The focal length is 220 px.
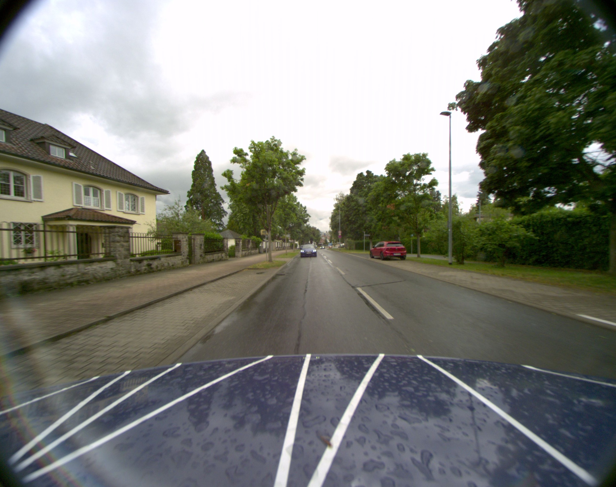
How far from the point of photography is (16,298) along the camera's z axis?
542cm

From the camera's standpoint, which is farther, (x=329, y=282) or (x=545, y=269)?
(x=545, y=269)

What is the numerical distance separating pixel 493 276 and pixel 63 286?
1498cm

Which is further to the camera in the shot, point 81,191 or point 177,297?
point 81,191

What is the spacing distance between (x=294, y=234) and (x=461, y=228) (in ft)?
86.4

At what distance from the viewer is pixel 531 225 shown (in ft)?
41.0

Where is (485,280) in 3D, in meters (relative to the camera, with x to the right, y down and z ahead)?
(6.61, 1.28, 8.09)

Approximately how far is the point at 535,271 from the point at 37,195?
1081 inches

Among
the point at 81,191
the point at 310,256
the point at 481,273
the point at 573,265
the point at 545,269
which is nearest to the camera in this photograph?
the point at 481,273

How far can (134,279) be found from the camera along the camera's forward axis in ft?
29.2

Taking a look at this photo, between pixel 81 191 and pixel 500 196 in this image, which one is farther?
pixel 81 191

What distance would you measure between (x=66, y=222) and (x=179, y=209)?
19.7ft

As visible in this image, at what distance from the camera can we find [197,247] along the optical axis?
14305 mm

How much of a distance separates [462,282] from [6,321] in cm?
1204

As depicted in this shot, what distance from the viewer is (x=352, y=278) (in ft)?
31.4

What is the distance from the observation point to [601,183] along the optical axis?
23.1 feet

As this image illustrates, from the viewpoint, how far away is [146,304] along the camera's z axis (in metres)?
5.38

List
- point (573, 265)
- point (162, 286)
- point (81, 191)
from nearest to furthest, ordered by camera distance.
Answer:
point (162, 286), point (573, 265), point (81, 191)

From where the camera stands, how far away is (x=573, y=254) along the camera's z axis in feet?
36.0

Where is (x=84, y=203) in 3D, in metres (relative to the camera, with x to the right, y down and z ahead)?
(-15.40, -2.93, 14.86)

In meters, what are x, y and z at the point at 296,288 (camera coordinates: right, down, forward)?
(-0.46, 1.57, 7.97)

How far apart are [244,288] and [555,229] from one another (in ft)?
52.3

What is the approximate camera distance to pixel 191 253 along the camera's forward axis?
14218 millimetres
